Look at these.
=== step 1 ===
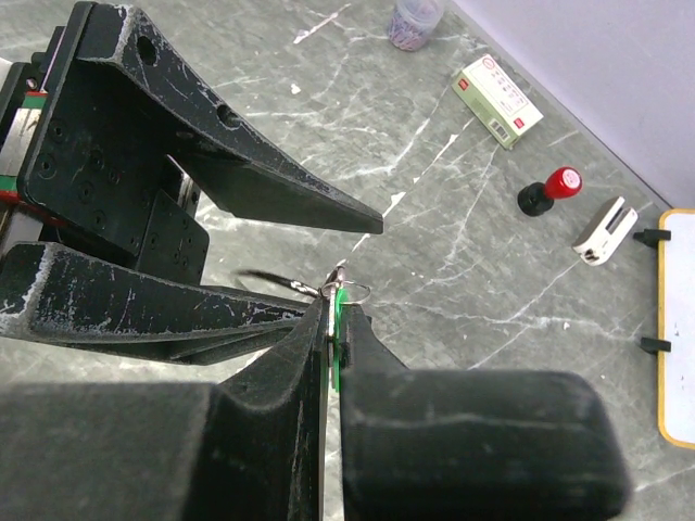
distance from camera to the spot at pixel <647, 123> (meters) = 0.577
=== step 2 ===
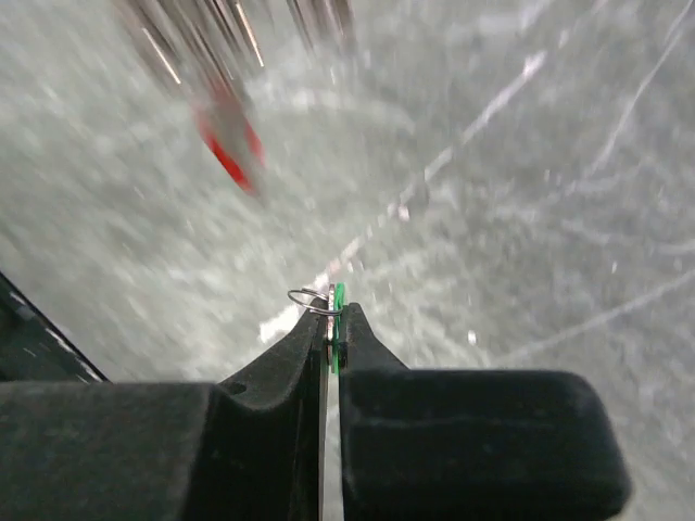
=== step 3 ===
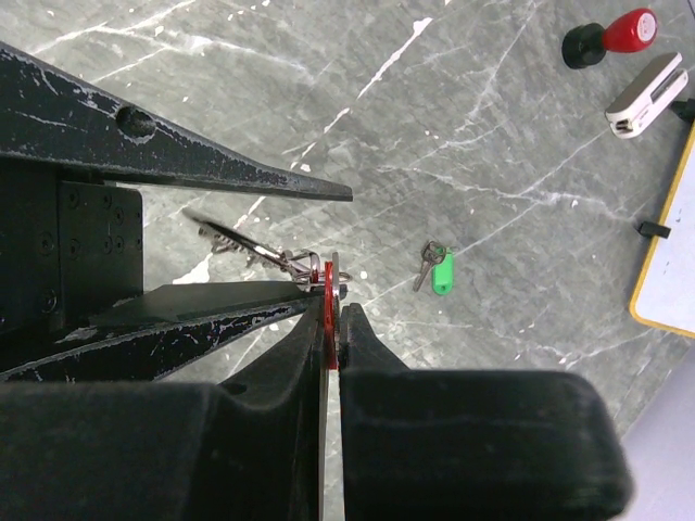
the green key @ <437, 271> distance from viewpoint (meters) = 0.428
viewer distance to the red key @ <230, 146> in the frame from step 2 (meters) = 0.336
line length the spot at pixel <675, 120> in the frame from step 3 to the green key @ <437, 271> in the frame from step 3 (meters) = 0.369
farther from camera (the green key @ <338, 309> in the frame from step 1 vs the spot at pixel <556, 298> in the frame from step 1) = spot at pixel <556, 298> in the frame from step 1
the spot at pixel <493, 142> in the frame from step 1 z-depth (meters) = 0.565
